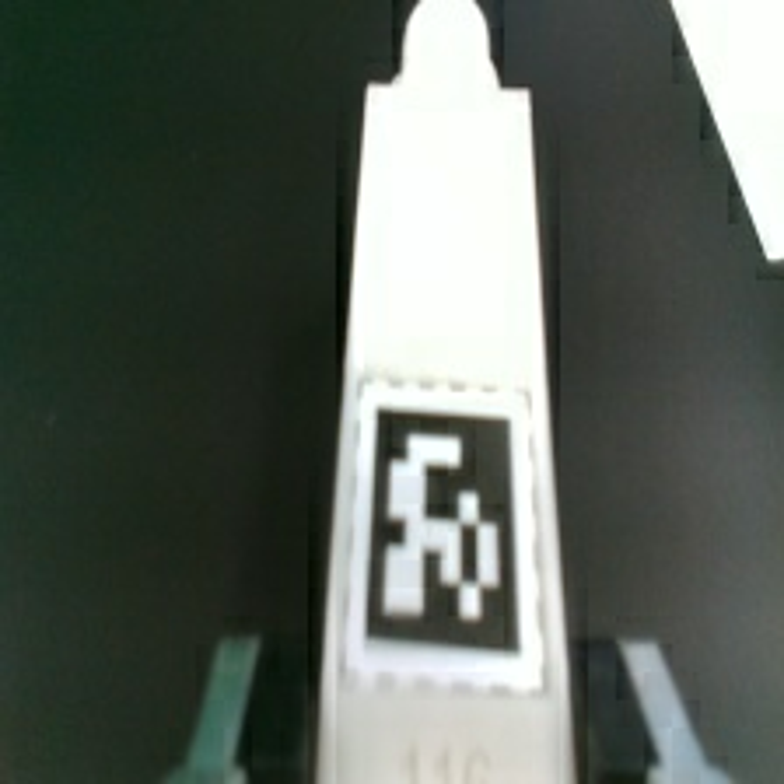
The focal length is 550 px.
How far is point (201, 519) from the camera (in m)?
0.110
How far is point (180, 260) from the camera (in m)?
0.132
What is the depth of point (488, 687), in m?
0.068
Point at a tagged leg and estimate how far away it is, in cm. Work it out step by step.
Position in the image: (449, 386)
Edge pixels: (344, 392), (547, 392)
Size in pixels = 547 − 344 = 203 px
Actual size ≈ 3.0 cm
Distance = focal length × actual size ÷ size in pixels = 550 × 3.0 ÷ 203 = 8.1 cm
